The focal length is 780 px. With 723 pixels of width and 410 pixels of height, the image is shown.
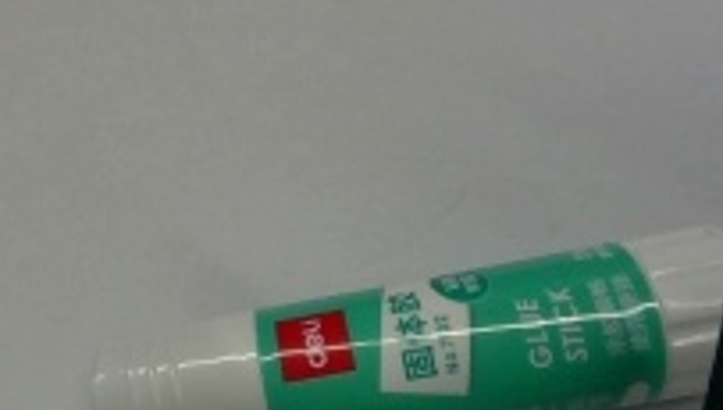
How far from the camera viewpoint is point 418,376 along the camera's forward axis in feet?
0.37

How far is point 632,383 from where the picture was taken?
0.391ft

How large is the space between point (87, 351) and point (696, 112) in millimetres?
130

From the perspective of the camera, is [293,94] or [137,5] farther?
[137,5]

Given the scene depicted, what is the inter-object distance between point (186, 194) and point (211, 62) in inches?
1.51

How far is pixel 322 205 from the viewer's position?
0.16 meters

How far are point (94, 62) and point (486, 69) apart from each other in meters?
0.09

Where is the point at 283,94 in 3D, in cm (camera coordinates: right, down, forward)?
(-1.8, -2.5, 17.5)

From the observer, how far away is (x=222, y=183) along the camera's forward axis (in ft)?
0.53

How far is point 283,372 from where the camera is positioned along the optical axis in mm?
111

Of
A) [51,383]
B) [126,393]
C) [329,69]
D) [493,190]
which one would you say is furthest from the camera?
[329,69]

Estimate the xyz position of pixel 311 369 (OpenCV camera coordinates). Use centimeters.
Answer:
(-0.8, 2.4, 11.2)

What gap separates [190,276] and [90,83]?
0.204 ft

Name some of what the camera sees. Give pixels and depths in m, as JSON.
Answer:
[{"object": "green-and-white glue stick", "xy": [429, 358], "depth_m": 0.113}]

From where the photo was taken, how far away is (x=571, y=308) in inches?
4.61

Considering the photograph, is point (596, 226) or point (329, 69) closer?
point (596, 226)

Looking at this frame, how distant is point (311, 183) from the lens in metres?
0.16

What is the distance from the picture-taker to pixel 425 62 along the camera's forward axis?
179mm
